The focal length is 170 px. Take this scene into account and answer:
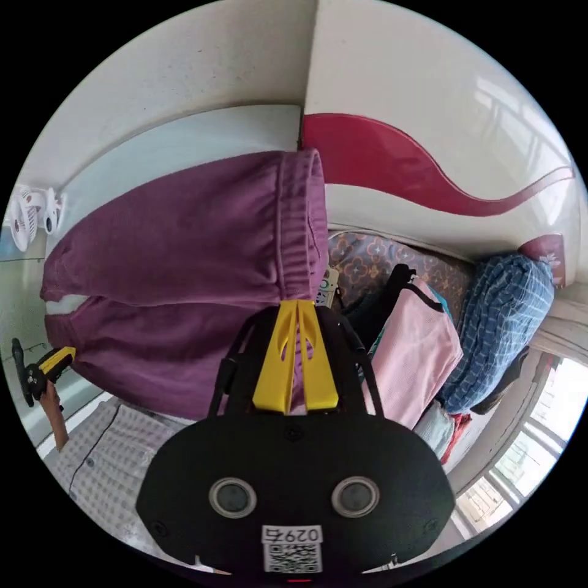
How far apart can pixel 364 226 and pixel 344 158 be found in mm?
288

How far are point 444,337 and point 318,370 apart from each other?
448mm

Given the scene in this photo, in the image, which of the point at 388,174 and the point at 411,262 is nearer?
the point at 388,174

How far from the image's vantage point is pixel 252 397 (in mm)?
61

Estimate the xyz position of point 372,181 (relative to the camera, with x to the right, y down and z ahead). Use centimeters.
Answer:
(14.0, -20.4, 24.0)

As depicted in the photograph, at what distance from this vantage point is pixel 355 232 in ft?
1.469

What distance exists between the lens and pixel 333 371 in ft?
0.231

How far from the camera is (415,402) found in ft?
0.944

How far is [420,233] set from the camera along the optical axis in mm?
418

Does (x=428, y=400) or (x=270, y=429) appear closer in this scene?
(x=270, y=429)

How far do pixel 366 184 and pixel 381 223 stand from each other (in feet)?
0.633

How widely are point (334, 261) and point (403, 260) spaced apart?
0.758 feet

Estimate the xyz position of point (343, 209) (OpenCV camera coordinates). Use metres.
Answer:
(0.122, -0.214, 0.373)

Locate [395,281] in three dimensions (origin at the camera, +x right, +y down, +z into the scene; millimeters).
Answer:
(268, -44, 400)

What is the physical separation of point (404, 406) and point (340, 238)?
1.486ft

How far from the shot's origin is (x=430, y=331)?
1.022 ft

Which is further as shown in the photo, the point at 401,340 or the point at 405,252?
the point at 405,252

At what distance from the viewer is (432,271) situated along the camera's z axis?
1.572 feet

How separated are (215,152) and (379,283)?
1.659 feet

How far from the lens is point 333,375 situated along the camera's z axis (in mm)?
69

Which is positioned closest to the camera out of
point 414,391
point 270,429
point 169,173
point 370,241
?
point 270,429

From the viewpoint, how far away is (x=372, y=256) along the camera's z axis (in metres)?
0.450

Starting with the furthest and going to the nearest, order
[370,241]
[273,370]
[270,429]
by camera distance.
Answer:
[370,241] → [273,370] → [270,429]
